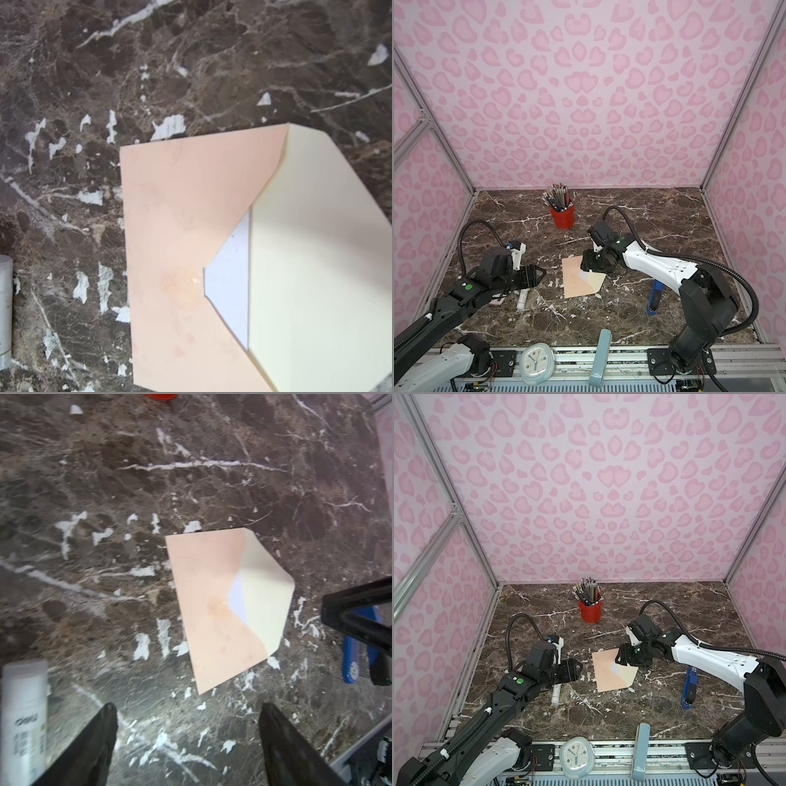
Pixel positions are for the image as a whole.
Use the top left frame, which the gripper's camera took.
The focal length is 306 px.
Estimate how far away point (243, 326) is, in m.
0.18
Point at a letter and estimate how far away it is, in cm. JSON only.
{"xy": [230, 277], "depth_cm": 18.1}
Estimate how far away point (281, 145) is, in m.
0.16
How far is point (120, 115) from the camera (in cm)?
20.4
